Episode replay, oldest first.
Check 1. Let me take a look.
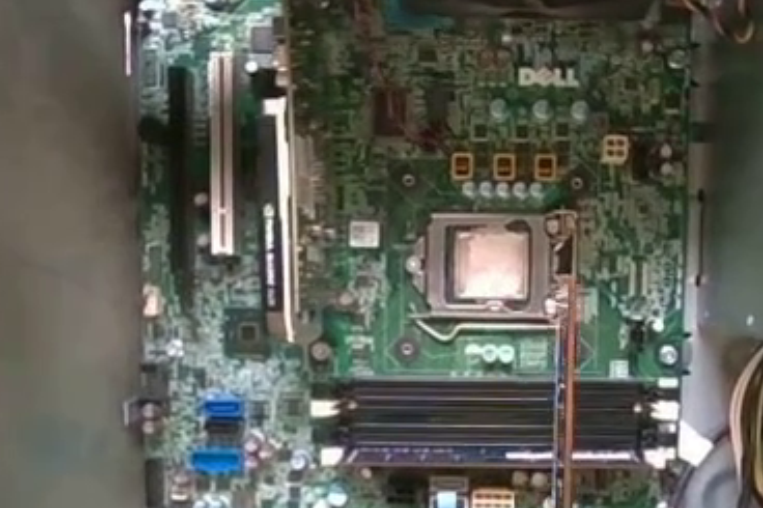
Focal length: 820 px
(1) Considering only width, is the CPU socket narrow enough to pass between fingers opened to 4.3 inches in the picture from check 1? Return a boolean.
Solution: true
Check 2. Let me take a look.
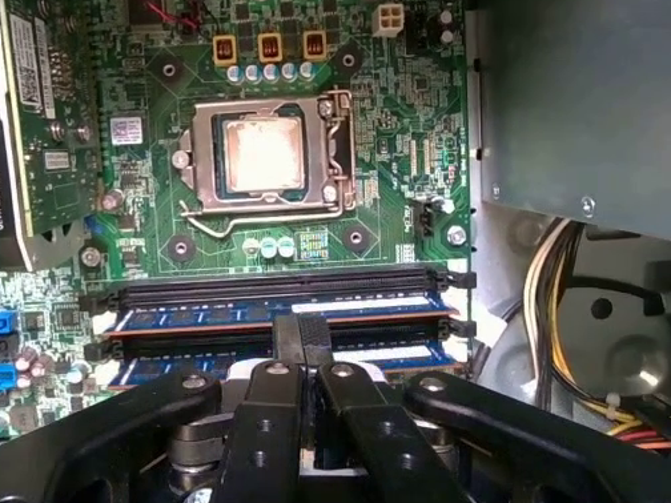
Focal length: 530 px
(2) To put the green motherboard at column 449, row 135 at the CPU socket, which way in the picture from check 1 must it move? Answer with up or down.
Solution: down
